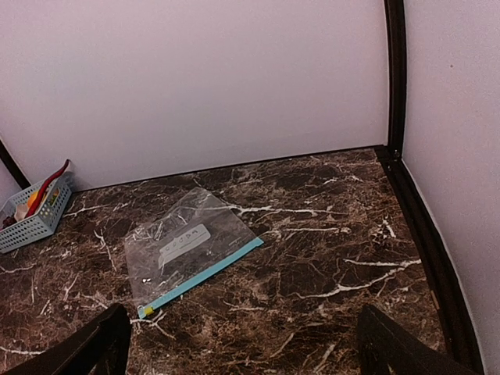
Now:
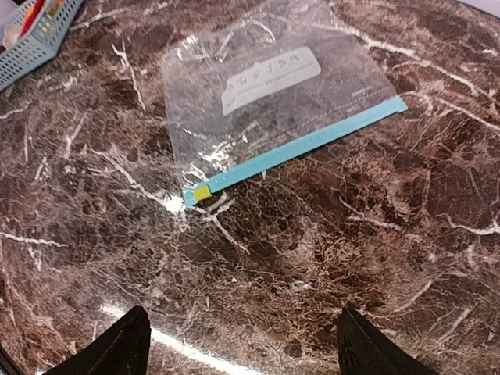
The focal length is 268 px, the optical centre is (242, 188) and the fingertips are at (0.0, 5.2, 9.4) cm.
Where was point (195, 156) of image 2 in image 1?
[145, 293]
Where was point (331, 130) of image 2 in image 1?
[217, 266]
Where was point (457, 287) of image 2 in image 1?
[316, 332]
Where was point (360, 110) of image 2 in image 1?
[234, 252]
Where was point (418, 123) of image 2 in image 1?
[270, 248]
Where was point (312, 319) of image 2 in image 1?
[216, 370]
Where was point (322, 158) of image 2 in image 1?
[212, 282]
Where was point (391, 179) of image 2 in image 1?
[253, 284]
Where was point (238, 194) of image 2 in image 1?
[168, 309]
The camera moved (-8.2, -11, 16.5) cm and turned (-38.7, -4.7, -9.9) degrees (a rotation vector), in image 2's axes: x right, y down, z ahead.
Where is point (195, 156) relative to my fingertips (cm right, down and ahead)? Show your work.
Same point in image 1: (145, 293)
Lens distortion: too large to triangulate
Depth by eye ≈ 25.5 cm
Right of the camera = (x − centre x) × depth / focal length = (195 − 242) × 25.5 / 268 = -4.5 cm
Down from the camera = (y − centre y) × depth / focal length = (156 − 188) × 25.5 / 268 = -3.0 cm
From the fingertips = (right, down, depth) − fingertips = (-4.5, -3.0, 25.5) − (0.0, 5.2, 9.4) = (-4.5, -8.2, 16.1) cm
Between the fingers? no
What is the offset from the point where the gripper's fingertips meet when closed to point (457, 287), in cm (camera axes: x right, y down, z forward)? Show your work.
Same point in image 1: (316, 332)
Lens distortion: large, but it mostly cancels out here
With the camera's turn undone = (316, 332) rotated by (38.7, 4.7, 9.9) degrees = (322, 151)
Disparity in y = 151 − 287 = -136 px
Pixels from centre = 151 − 188 = -37 px
Depth = (focal length × move down − pixels from centre × move ahead) / disparity = (268 × (-11) − (-37) × 16.5) / (-136) = (-2948 − (-610.5)) / (-136) = -2337.5 / (-136) = 17.2 cm
Right of the camera ≈ 18.9 cm
Down from the camera ≈ 8.7 cm
From the fingertips = (right, down, depth) − fingertips = (18.9, 8.7, 17.2) − (0.0, 5.2, 9.4) = (18.9, 3.5, 7.8) cm
Between the fingers? no
